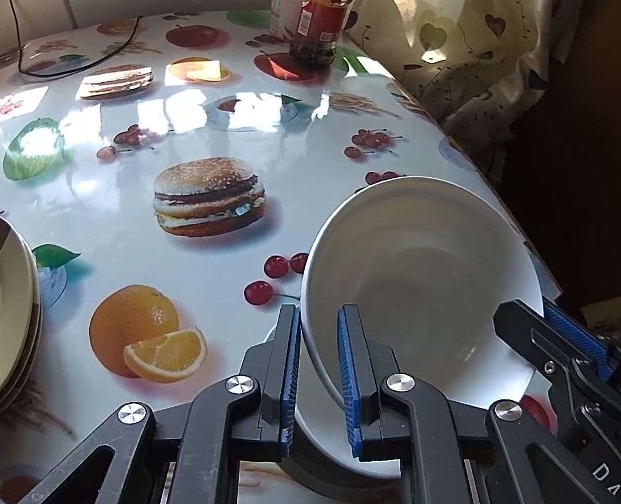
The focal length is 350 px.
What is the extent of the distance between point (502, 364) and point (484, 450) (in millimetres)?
90

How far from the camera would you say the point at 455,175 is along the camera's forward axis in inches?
14.42

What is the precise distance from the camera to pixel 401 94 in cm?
43.9

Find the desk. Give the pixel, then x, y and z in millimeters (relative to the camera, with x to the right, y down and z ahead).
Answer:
[135, 198], at (-143, -42, 260)

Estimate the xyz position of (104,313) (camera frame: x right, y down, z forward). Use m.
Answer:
(-0.139, 0.044, 0.207)

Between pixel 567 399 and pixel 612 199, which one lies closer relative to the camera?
pixel 567 399

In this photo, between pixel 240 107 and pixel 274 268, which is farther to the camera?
pixel 240 107

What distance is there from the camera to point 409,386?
0.256 feet

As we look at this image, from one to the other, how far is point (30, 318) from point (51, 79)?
340 millimetres

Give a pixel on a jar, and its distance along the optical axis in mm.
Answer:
(326, 15), 364 mm

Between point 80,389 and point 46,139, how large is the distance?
0.248 meters

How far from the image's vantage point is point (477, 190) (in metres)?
0.362

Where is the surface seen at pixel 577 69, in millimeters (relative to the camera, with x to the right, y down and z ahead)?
(731, -482, 653)

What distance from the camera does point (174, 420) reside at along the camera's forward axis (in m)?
0.071

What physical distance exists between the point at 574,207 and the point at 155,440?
41.99 inches

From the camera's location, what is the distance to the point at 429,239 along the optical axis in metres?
0.161

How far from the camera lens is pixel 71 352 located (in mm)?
186

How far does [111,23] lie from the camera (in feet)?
1.357

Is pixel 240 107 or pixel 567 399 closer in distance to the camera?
pixel 567 399
